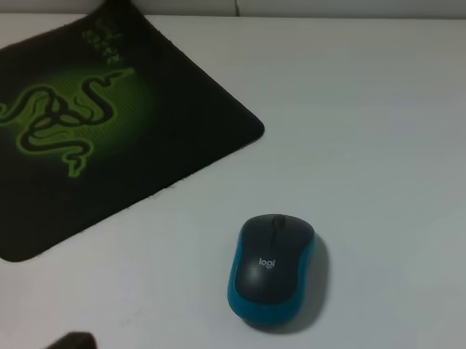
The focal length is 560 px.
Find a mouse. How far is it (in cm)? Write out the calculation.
Position in the image: (275, 242)
Edges: (233, 262), (305, 277)
Apparent span = sqrt((305 - 233)^2 + (277 - 262)^2) = 74 px
Actual span ≈ 5.1 cm
Distance from the camera = focal length * actual span / apparent span = 560 * 5.1 / 74 = 38.6 cm
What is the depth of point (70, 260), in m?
0.44
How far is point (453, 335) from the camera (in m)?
0.40
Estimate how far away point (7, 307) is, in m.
0.41
